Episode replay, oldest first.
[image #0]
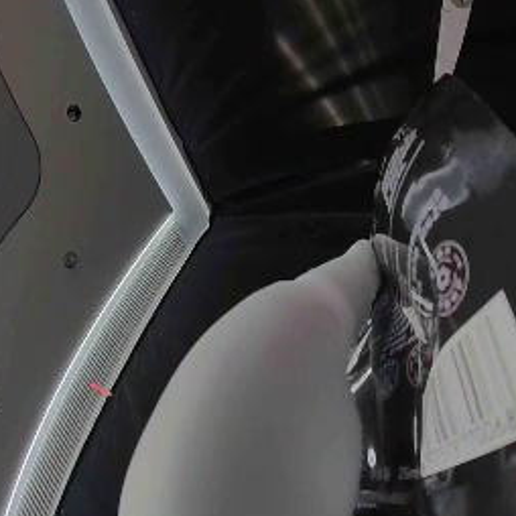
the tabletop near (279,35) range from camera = 119 centimetres
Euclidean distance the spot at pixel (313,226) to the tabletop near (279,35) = 75 centimetres
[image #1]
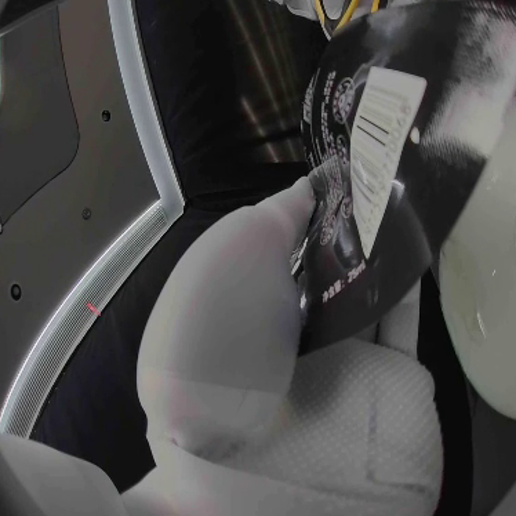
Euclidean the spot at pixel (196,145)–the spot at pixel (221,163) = 27 centimetres
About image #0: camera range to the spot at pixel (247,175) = 171 centimetres
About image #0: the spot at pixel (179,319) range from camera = 145 centimetres
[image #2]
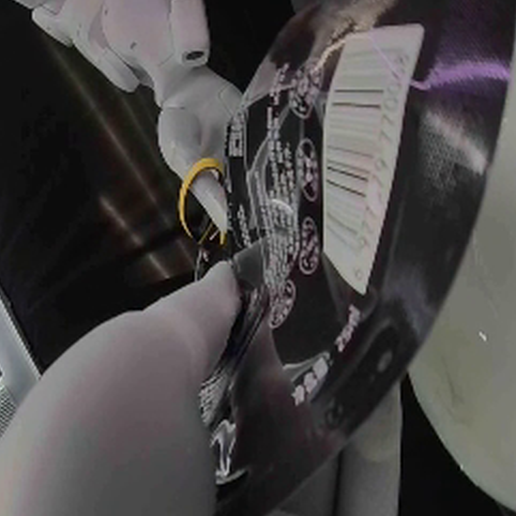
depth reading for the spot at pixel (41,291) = 133 centimetres
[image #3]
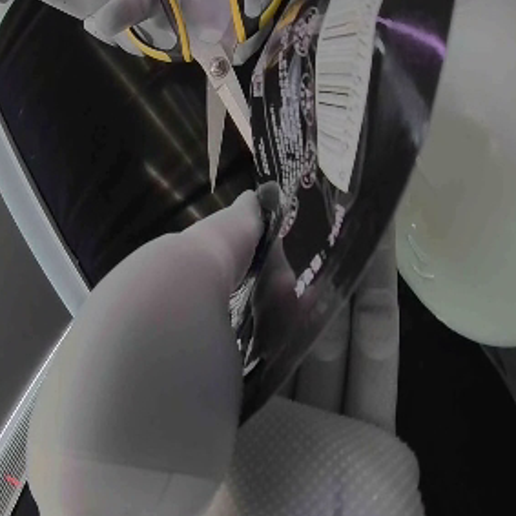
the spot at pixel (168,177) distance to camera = 134 centimetres
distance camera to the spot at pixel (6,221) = 100 centimetres
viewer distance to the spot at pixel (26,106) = 105 centimetres
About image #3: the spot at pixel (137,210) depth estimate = 140 centimetres
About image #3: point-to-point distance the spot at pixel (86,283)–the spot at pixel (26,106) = 113 centimetres
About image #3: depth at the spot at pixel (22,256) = 108 centimetres
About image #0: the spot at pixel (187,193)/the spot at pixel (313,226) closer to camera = the spot at pixel (313,226)
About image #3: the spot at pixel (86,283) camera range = 152 centimetres
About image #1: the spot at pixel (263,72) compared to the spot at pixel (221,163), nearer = the spot at pixel (263,72)
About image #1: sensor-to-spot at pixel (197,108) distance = 128 centimetres
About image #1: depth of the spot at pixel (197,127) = 137 centimetres
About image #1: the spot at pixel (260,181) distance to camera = 145 centimetres
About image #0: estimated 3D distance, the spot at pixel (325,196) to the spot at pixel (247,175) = 57 centimetres
